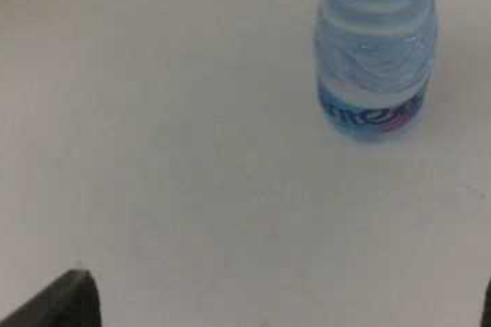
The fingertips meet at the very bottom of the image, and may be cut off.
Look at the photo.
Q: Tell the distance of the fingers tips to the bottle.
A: 19.6 centimetres
